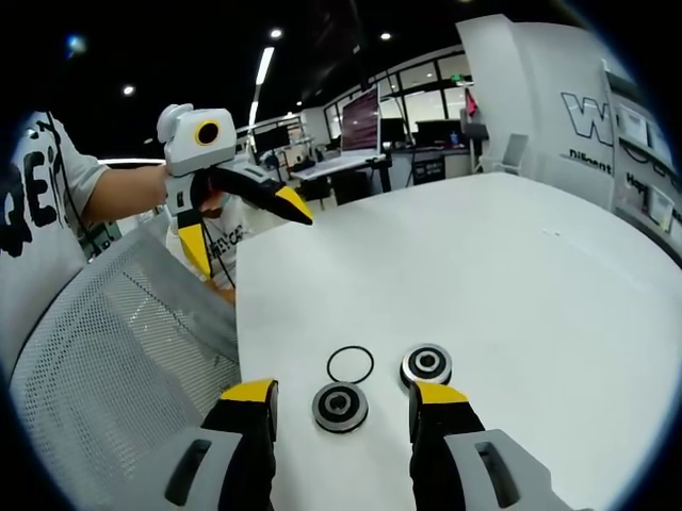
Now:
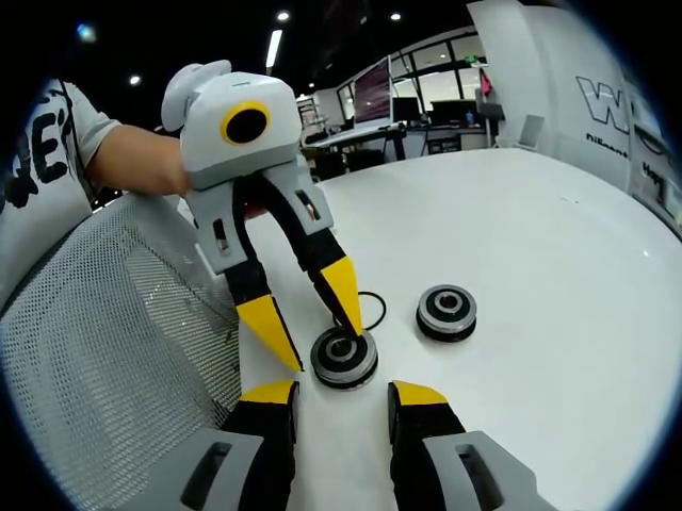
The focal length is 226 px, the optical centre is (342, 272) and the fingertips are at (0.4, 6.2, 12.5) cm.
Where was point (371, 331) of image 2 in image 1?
[360, 384]
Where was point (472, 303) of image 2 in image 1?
[448, 360]
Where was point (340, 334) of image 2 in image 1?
[336, 390]
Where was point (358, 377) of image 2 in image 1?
[353, 424]
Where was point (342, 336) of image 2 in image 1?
[338, 392]
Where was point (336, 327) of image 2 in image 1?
[332, 383]
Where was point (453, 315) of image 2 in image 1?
[431, 373]
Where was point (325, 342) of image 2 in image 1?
[324, 396]
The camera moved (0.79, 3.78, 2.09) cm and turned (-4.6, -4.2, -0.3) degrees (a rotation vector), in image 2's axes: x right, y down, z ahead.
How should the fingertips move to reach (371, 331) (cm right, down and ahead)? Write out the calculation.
In image 1: (360, 384)
Lens distortion: too large to triangulate
Depth ≈ 16.2 cm
Right of the camera ≈ 2.1 cm
Down from the camera ≈ 4.4 cm
From the fingertips = (right, down, depth) - fingertips = (2.1, 4.4, 16.2) - (0.4, 6.2, 12.5) = (1.7, -1.8, 3.7) cm
Would closing now pinch that exact spot? no
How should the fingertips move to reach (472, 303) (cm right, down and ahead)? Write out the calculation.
In image 1: (448, 360)
Lens distortion: too large to triangulate
Depth ≈ 13.6 cm
Right of the camera ≈ 8.9 cm
Down from the camera ≈ 2.1 cm
From the fingertips = (right, down, depth) - fingertips = (8.9, 2.1, 13.6) - (0.4, 6.2, 12.5) = (8.5, -4.1, 1.1) cm
Would closing now pinch that exact spot? no
